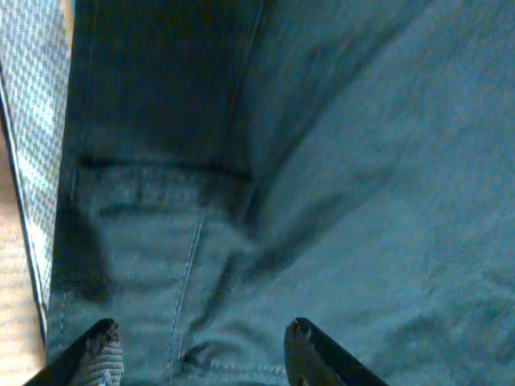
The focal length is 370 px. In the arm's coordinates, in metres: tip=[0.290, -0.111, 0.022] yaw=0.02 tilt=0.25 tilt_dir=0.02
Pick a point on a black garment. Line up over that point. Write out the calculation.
Black garment: pixel (314, 169)
Going straight down, the gripper lands at: (178, 265)
Error right in the picture ≈ 0.046 m
Error up in the picture ≈ 0.030 m
Picture right, in the arm's axes = (cos(yaw), sin(yaw)) = (cos(0.02), sin(0.02)) = (1.000, 0.020)
Picture up, in the arm's axes = (-sin(yaw), cos(yaw)) = (-0.020, 1.000)
Move = error right × picture right + error up × picture up = 0.046 × (1.000, 0.020) + 0.030 × (-0.020, 1.000) = (0.045, 0.031) m
New position = tip + move = (0.290, -0.111) + (0.045, 0.031) = (0.335, -0.080) m
Length of the move = √(0.045² + 0.031²) = 0.055 m
Already lined up (within 0.02 m)? 0.055 ≥ 0.02, so no
